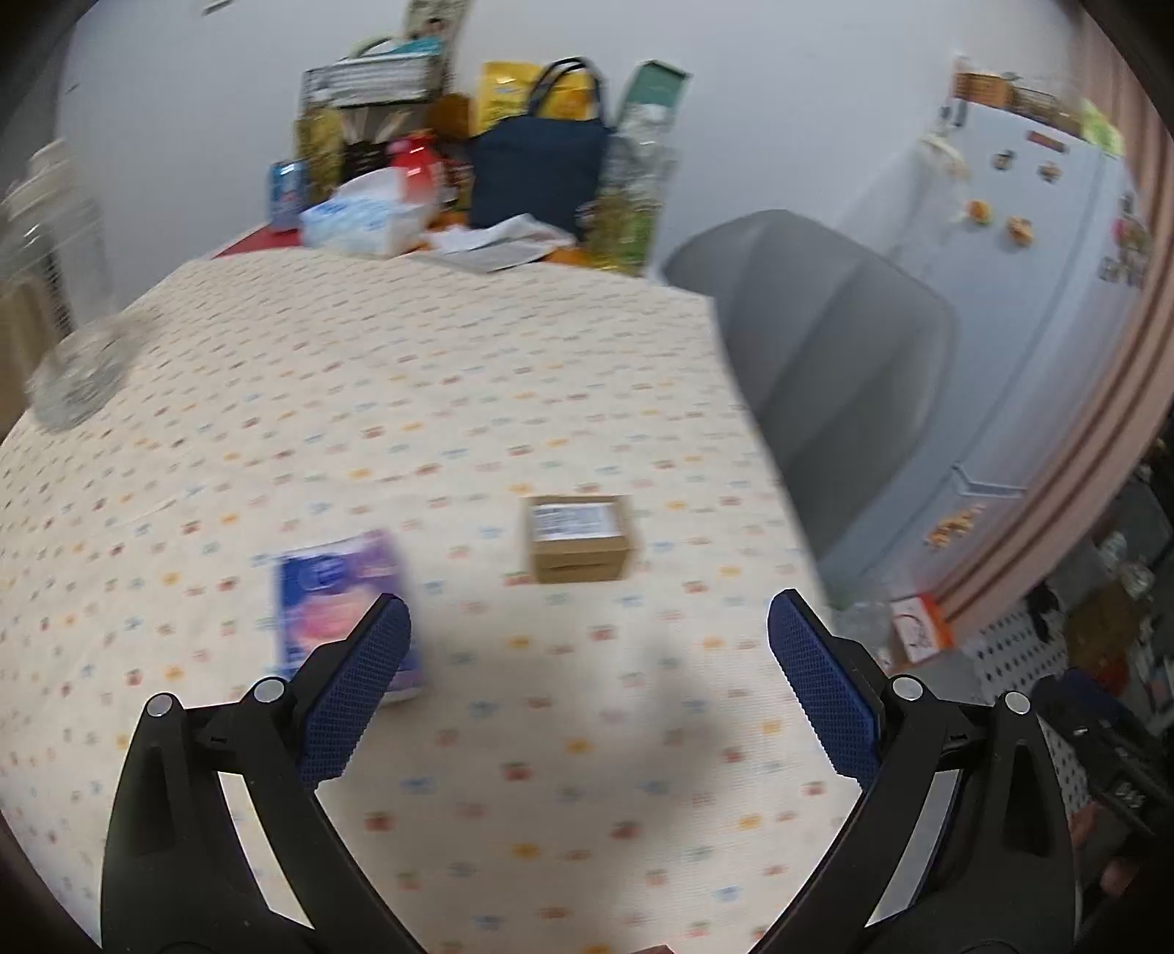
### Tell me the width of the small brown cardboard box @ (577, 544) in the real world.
4.8 cm

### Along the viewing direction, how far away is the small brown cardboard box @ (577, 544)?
19.1 cm

